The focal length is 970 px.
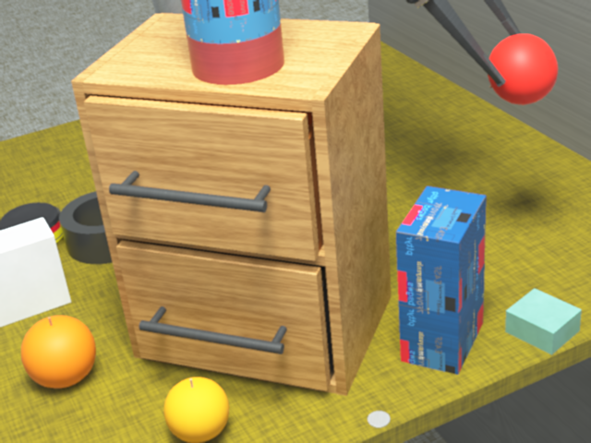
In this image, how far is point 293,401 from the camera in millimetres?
1012

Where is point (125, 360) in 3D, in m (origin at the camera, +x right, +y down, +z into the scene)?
(-0.192, 0.157, 1.093)

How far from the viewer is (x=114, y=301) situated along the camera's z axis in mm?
1190

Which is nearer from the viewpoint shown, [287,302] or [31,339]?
[287,302]

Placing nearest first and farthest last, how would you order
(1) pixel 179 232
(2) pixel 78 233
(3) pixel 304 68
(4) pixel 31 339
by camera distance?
(3) pixel 304 68 → (1) pixel 179 232 → (4) pixel 31 339 → (2) pixel 78 233

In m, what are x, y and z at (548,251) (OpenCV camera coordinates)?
(0.313, 0.037, 1.200)

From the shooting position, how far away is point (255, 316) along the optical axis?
0.98 m

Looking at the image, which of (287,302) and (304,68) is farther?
(287,302)

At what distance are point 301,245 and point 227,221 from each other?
0.08 m

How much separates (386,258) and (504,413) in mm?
851

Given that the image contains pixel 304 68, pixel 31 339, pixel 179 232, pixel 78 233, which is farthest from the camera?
pixel 78 233

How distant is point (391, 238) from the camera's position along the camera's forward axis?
1.25 m

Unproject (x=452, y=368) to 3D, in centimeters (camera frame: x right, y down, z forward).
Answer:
(16.6, 15.5, 102.2)

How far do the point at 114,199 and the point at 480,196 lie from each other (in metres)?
0.37

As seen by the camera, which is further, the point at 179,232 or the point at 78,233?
the point at 78,233

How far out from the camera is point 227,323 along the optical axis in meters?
1.00

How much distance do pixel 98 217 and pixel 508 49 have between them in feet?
1.97

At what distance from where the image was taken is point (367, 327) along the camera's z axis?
1059mm

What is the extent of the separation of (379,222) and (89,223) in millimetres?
460

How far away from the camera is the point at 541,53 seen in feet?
3.44

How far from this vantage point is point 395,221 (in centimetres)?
128.9

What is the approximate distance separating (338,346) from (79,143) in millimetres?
748

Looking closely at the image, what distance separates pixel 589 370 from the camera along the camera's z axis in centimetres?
154.2
